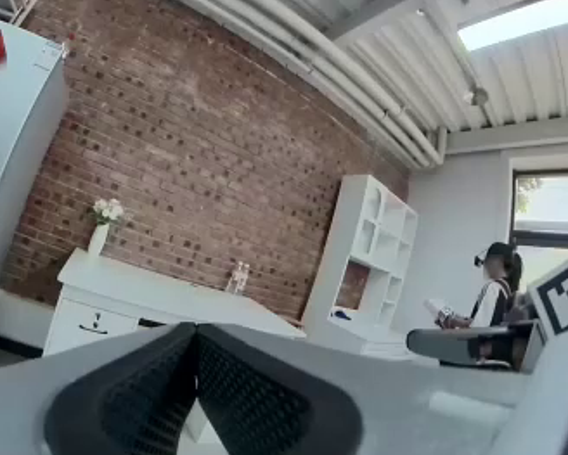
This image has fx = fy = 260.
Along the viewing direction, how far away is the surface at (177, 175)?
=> About 1.48 m
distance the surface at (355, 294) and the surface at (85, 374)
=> About 2.83 m
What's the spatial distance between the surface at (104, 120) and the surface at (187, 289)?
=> About 1.10 m
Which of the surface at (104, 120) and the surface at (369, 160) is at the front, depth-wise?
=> The surface at (104, 120)
